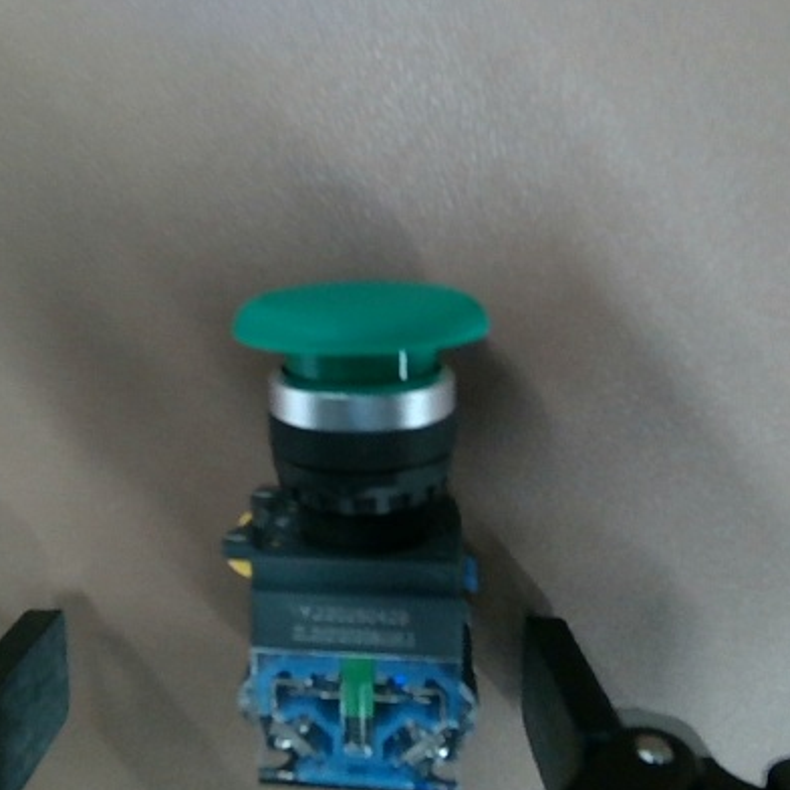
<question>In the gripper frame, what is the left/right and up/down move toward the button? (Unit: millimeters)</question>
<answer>The gripper is lined up with the button once it moves 11 mm right and 70 mm up.</answer>
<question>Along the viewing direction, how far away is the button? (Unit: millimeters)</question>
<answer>The button lies at roughly 110 mm from the camera.</answer>
